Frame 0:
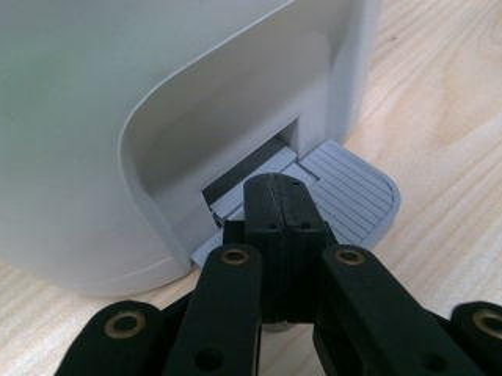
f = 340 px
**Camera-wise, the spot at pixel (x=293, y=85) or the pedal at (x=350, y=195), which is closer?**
the spot at pixel (x=293, y=85)

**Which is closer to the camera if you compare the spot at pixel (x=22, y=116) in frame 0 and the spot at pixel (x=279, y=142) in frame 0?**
the spot at pixel (x=22, y=116) in frame 0

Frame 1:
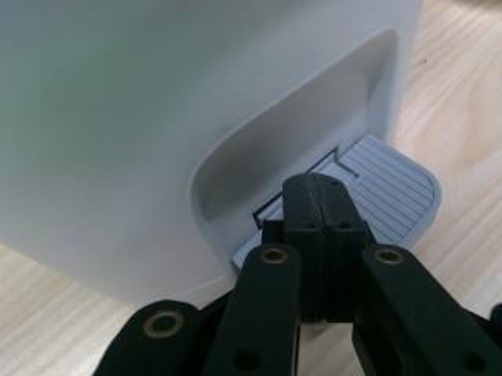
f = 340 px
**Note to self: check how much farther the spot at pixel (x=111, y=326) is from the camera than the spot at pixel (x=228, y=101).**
2.7 inches

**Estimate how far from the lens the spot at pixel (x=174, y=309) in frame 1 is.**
2.5 inches

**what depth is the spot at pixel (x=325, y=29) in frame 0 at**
3.4 inches

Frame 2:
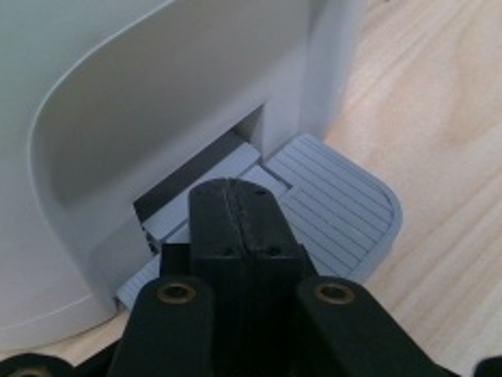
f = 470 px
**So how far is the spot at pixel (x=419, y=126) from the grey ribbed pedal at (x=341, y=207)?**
1.9 inches

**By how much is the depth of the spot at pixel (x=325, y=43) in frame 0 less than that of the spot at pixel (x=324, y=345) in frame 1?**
0.9 inches

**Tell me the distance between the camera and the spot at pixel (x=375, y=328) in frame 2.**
2.5 inches

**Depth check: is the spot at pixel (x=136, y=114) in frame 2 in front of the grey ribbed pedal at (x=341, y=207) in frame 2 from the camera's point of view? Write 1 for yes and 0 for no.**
1

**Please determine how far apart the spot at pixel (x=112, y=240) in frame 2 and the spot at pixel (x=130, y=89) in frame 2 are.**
1.4 inches

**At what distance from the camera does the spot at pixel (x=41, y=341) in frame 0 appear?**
4.5 inches

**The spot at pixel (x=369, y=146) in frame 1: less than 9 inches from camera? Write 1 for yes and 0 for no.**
1

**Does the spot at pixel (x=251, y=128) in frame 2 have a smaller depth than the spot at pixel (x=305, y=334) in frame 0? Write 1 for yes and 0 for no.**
0

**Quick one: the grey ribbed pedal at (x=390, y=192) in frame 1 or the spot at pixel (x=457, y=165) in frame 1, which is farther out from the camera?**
the spot at pixel (x=457, y=165) in frame 1

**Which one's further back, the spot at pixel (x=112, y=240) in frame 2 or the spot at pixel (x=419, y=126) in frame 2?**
the spot at pixel (x=419, y=126) in frame 2

